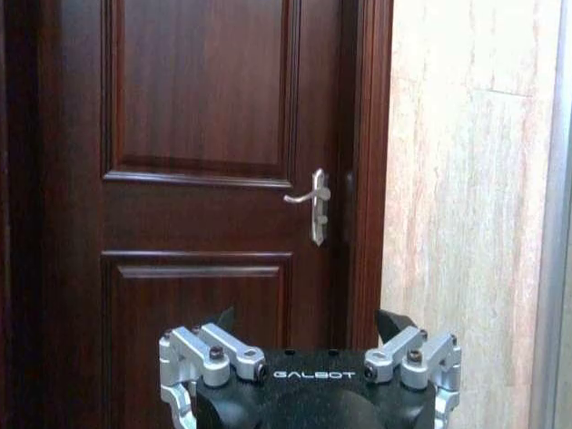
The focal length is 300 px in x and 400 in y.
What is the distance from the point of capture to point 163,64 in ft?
2.27

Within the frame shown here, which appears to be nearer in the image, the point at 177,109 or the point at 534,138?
the point at 177,109

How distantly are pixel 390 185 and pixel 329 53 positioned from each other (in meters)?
0.30

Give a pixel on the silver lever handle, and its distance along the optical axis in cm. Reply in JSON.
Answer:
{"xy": [316, 200], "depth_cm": 75.7}

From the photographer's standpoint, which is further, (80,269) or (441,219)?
(441,219)

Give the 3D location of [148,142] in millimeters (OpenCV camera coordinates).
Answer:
(-318, -125, 691)

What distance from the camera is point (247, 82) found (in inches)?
28.74

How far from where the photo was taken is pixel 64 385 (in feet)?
2.26

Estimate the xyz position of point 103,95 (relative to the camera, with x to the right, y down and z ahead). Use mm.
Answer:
(-408, -200, 670)

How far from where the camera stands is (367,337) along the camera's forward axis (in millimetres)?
687

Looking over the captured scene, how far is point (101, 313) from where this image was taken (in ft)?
2.27

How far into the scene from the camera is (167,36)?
2.269 ft

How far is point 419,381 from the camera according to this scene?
122mm

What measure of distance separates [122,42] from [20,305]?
0.46 metres

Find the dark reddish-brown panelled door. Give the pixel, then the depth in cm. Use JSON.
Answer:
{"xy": [199, 179], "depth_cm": 71.6}

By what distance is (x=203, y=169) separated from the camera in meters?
0.72

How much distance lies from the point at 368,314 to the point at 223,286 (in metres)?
0.35

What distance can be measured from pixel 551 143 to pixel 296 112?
70.1 cm
